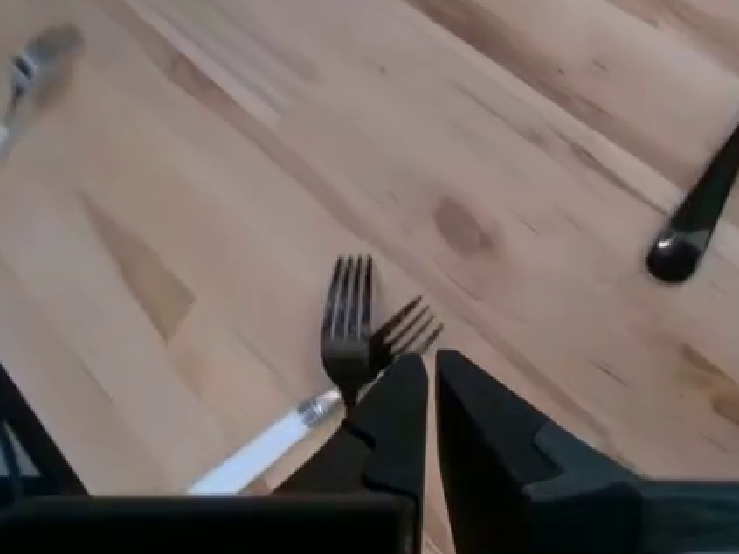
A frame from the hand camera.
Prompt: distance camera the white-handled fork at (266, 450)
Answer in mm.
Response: around 278 mm

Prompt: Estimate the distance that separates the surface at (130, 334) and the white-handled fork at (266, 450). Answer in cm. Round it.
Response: around 11 cm

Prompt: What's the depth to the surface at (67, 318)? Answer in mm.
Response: around 340 mm

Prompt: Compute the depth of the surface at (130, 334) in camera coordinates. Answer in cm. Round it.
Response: around 32 cm

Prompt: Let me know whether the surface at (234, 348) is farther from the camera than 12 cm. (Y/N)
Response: Y

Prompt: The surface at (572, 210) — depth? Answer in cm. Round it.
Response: around 23 cm

